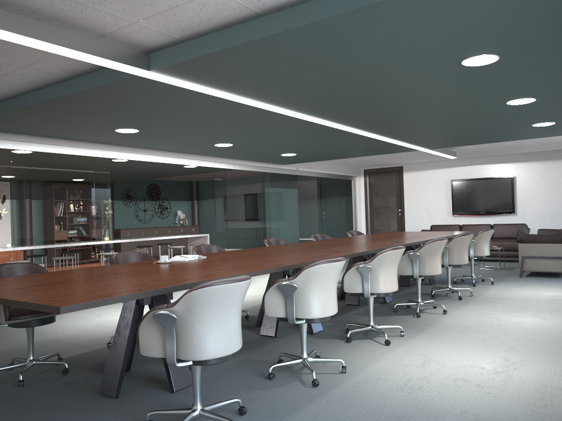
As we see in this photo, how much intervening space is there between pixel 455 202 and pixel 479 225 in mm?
1047

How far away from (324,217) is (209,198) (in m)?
5.52

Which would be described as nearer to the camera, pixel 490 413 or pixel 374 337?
pixel 490 413

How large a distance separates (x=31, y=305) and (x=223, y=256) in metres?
2.20

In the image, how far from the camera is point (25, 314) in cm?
314

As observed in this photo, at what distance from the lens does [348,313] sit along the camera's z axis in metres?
5.04

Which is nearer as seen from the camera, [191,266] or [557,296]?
[191,266]

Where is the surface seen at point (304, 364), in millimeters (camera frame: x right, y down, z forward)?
(152, 982, 3094)

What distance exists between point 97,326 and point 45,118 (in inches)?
81.7

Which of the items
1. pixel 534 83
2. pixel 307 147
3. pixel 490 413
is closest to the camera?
pixel 490 413

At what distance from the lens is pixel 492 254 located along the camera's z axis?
30.9 feet

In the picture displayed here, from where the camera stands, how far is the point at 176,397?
2.83 m

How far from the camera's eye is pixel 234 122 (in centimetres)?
510

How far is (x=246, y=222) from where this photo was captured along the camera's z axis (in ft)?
28.7

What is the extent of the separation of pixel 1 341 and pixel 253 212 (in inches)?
201

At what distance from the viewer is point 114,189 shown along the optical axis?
43.9ft

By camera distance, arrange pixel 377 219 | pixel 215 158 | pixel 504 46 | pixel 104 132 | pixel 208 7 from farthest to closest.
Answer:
1. pixel 377 219
2. pixel 215 158
3. pixel 104 132
4. pixel 504 46
5. pixel 208 7

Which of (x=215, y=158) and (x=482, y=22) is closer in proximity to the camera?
(x=482, y=22)

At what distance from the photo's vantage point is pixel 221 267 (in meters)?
3.27

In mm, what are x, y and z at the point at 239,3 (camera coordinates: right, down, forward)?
(-226, -1117, 2618)

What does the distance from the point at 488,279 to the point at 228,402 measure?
5.68 metres

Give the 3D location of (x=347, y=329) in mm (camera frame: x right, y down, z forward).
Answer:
(574, 1027, 4186)

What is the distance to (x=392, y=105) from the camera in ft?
14.9
